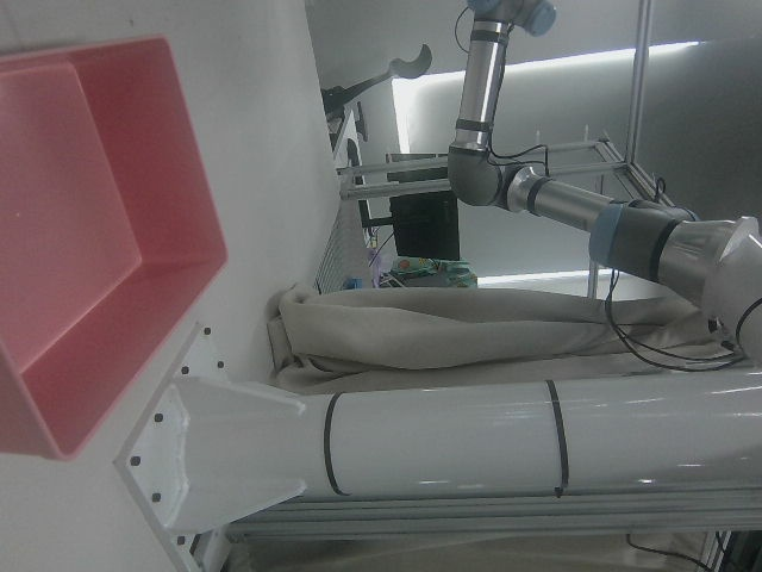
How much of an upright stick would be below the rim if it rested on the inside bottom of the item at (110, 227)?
4 inches
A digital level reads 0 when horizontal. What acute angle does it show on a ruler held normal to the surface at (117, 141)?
0 degrees
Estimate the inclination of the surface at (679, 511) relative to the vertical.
4 degrees
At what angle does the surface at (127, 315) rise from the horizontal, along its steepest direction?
88 degrees
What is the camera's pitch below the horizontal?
8 degrees
